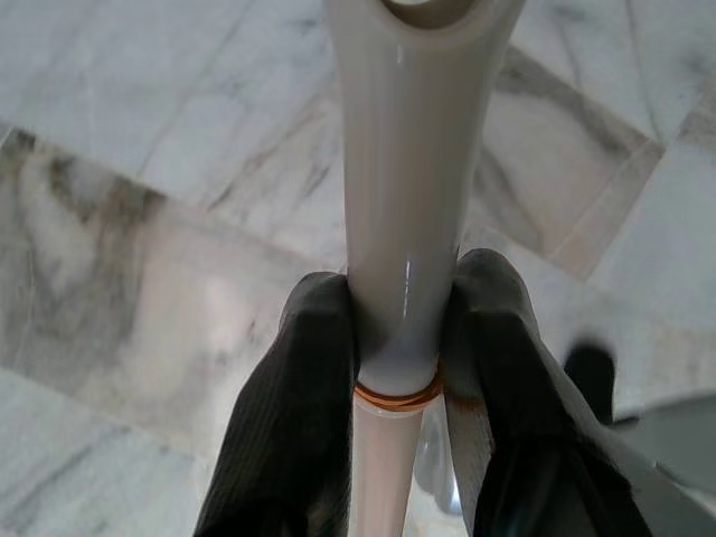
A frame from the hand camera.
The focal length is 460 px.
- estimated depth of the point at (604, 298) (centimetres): 66.0
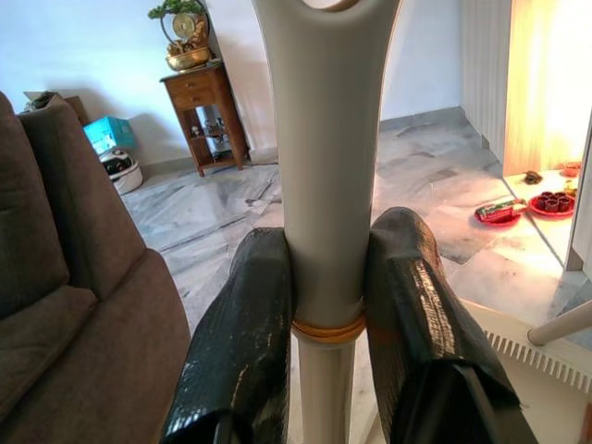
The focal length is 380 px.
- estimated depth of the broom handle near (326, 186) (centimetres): 7.6
